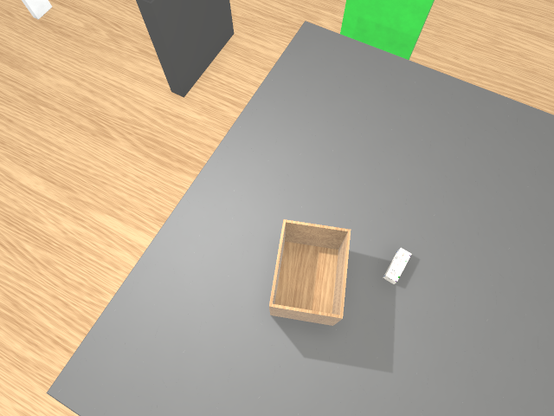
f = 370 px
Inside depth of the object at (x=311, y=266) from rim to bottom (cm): 11.1
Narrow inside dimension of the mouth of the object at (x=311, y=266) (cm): 11.1
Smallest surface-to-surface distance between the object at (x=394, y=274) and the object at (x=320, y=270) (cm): 8.8
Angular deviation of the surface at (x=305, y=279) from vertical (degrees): 90
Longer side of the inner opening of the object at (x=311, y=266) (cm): 14.4
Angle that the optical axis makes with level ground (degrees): 67
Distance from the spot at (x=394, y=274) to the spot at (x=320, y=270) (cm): 14.1
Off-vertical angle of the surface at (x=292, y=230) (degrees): 0
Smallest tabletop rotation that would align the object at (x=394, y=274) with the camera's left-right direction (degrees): 57
